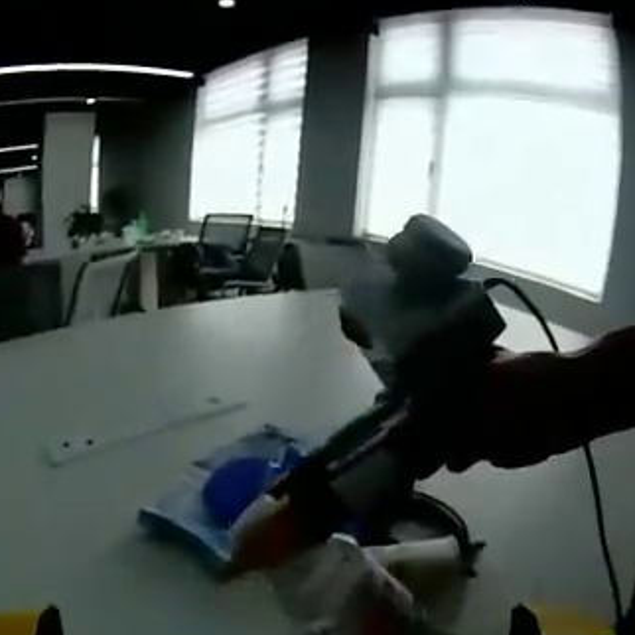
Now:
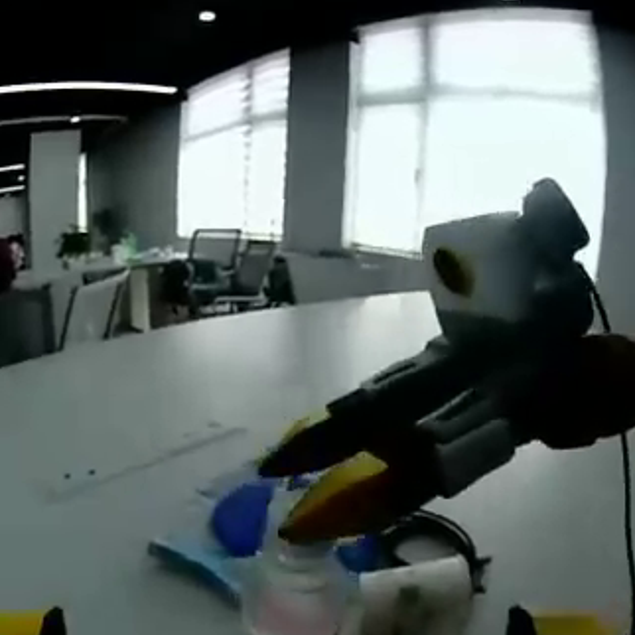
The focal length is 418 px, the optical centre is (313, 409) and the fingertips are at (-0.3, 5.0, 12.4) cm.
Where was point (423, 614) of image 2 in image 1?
[411, 590]
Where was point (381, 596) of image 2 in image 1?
[369, 571]
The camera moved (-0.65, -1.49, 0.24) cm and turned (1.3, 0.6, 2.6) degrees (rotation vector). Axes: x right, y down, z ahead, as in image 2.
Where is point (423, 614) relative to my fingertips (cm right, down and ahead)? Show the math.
Match in image 1: (411, 590)
Lens distortion: too large to triangulate
Estimated depth ~ 29.3 cm
Right of the camera ~ 8.7 cm
Down from the camera ~ 16.2 cm
From the fingertips = (right, down, depth) - fingertips = (8.7, 16.2, 29.3) - (-0.3, 5.0, 12.4) = (9.0, 11.2, 16.9) cm
Between the fingers? no
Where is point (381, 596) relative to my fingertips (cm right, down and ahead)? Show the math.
Match in image 1: (369, 571)
Lens distortion: too large to triangulate
Estimated depth ~ 30.0 cm
Right of the camera ~ 5.3 cm
Down from the camera ~ 14.6 cm
From the fingertips = (right, down, depth) - fingertips = (5.3, 14.6, 30.0) - (-0.3, 5.0, 12.4) = (5.6, 9.6, 17.6) cm
Between the fingers? no
